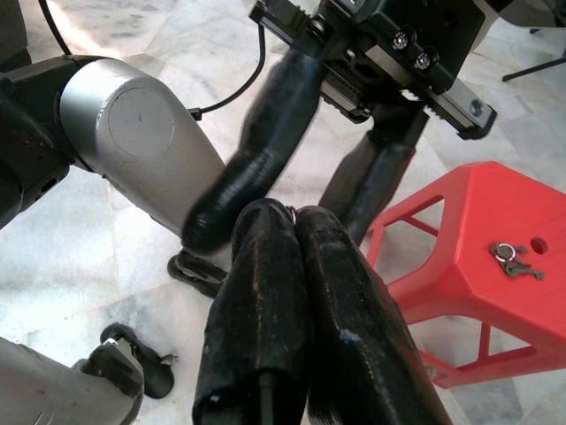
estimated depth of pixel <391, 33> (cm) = 12
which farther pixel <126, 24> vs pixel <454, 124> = pixel <126, 24>
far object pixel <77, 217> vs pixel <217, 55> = pixel <217, 55>
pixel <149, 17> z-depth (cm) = 114
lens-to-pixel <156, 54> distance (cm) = 107
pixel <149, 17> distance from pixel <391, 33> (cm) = 125
